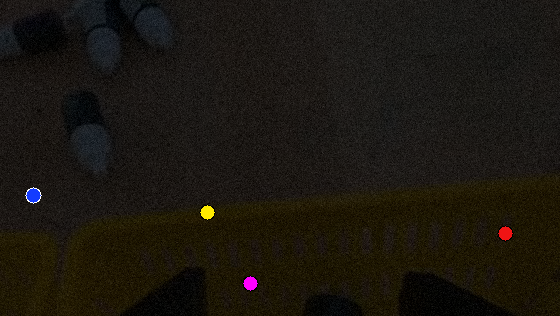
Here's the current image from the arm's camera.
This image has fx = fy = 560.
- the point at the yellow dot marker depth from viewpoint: 0.166m.
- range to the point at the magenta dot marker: 0.183m.
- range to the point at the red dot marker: 0.172m.
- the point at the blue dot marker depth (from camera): 0.250m.
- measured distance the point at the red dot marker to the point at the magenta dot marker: 0.081m.
